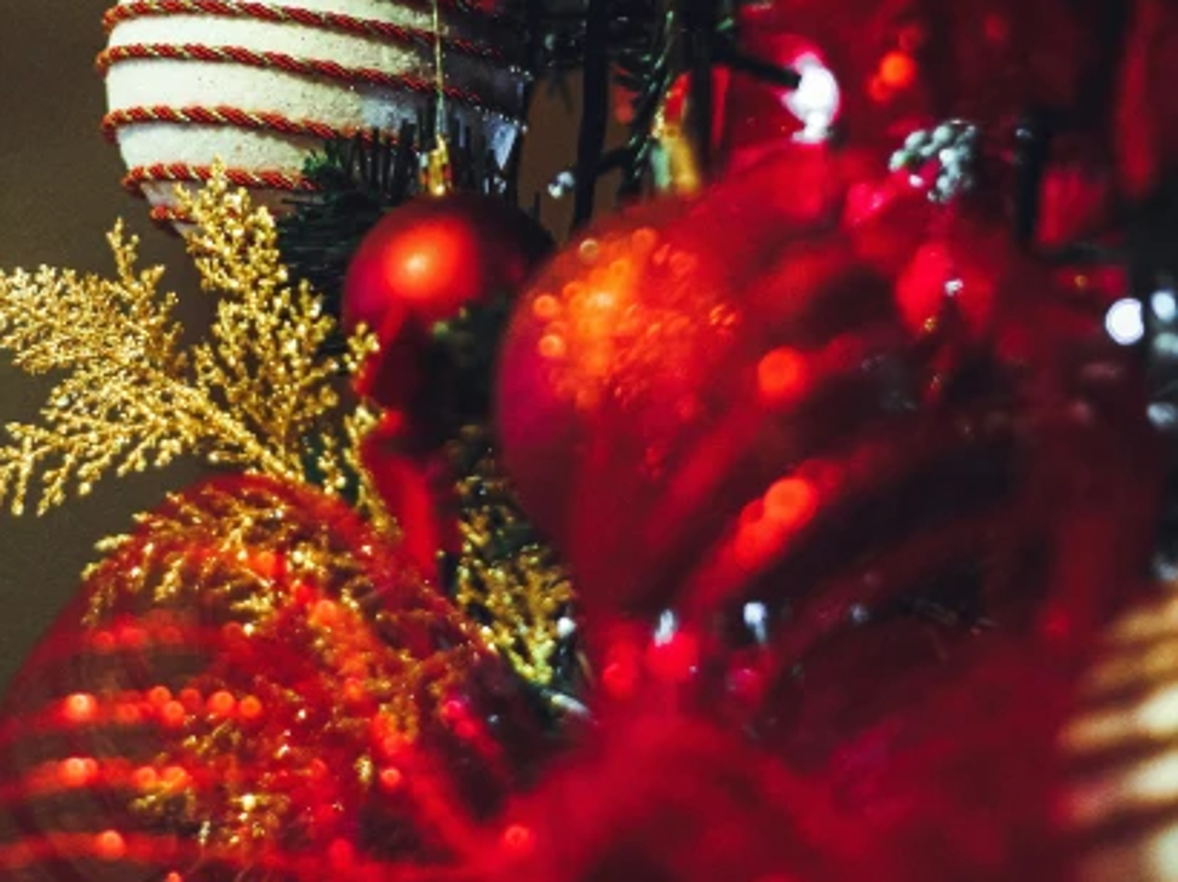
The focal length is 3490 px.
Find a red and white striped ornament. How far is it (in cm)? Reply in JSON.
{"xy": [283, 47], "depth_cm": 71.8}
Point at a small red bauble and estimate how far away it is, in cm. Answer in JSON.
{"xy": [432, 280], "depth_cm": 61.8}
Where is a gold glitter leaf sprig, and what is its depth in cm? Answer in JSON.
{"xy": [165, 374], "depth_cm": 65.6}
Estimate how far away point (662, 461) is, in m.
0.472
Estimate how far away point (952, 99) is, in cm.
49.0
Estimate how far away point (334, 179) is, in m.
0.724
